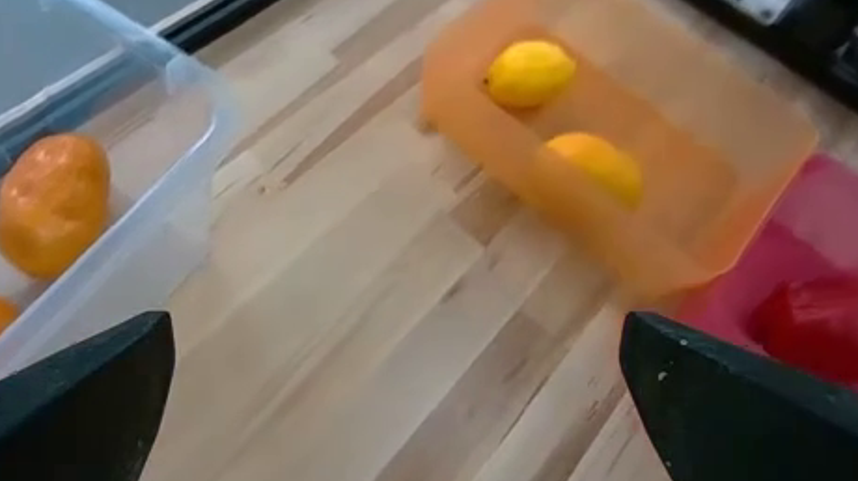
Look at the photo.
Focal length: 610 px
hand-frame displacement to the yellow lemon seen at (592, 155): 15.9 centimetres right, 3.5 centimetres down, 32.2 centimetres forward
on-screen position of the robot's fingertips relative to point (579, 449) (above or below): above
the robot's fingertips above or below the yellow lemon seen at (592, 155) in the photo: below
